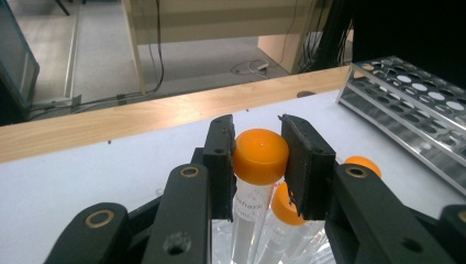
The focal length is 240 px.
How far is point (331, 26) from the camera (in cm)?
135.6
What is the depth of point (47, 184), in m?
0.250
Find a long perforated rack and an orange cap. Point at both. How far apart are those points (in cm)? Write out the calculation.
Long perforated rack: pixel (425, 105), depth: about 29.1 cm
Orange cap: pixel (284, 208), depth: about 10.1 cm
Difference in the image plane: about 22.5 cm
Depth difference = 29.1 - 10.1 = 19.0 cm
Straight-line distance = sqrt(difference in the image plane^2 + depth difference^2) = sqrt(22.5^2 + 19.0^2) = 29.4 cm
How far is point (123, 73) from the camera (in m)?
1.761
